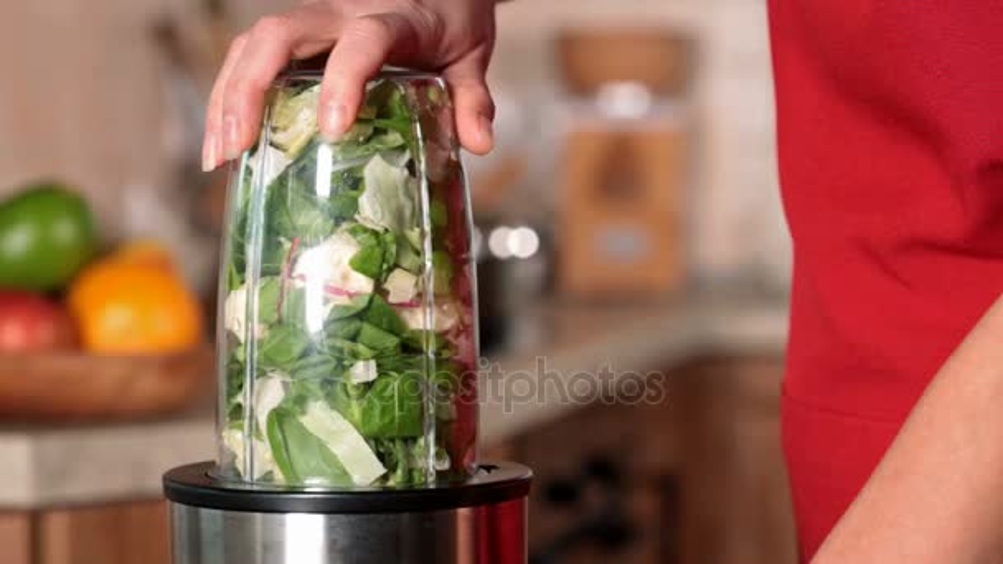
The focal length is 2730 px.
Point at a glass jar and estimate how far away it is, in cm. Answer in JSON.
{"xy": [350, 296], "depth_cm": 93.5}
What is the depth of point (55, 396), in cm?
175.5
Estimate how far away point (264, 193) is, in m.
0.962
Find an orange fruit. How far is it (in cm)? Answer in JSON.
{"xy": [134, 309], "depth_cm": 181.1}
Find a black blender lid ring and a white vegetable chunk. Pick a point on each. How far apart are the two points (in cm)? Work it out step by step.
Black blender lid ring: at (345, 502), depth ≈ 90.2 cm
White vegetable chunk: at (343, 442), depth ≈ 92.6 cm
Difference across the image ≈ 1.8 cm
Depth difference = 92.6 − 90.2 = 2.4 cm
Distance = √(difference across the image² + depth difference²) = √(1.8² + 2.4²) = 3.0 cm
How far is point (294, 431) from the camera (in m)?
0.932
